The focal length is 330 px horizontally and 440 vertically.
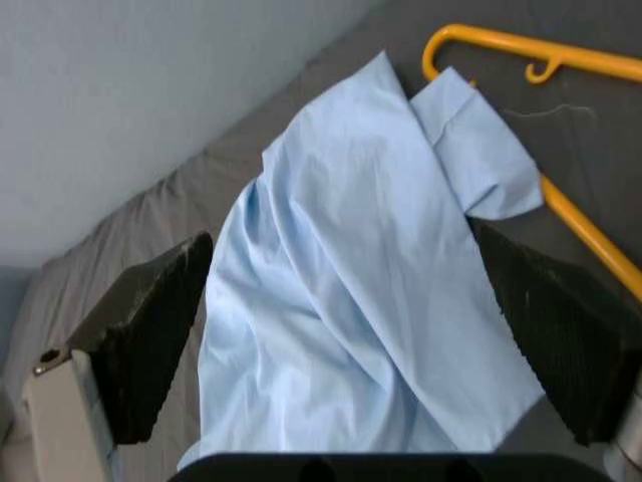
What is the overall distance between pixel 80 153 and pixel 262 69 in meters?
0.436

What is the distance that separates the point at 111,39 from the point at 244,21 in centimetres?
21.0

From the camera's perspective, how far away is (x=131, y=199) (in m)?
0.794

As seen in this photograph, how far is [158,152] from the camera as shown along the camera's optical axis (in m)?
0.692

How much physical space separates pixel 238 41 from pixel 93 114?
31.9 centimetres

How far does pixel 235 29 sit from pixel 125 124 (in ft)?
0.947

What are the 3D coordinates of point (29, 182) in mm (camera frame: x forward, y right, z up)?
(742, -666, 106)

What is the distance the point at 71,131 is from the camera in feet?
2.095

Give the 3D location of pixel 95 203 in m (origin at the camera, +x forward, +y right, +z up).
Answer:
(0.808, -0.557, 0.075)

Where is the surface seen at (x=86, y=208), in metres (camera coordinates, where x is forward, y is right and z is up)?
(0.820, -0.589, 0.067)

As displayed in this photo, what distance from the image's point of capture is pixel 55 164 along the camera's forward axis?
0.704m

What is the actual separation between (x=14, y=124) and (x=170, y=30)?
15.08 inches

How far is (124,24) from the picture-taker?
1.591 ft

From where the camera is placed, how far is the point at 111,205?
0.813 meters

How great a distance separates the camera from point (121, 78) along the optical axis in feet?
1.820

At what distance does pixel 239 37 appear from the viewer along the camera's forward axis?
0.509m

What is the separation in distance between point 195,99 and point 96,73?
0.519 feet

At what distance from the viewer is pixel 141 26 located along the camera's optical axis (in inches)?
19.19
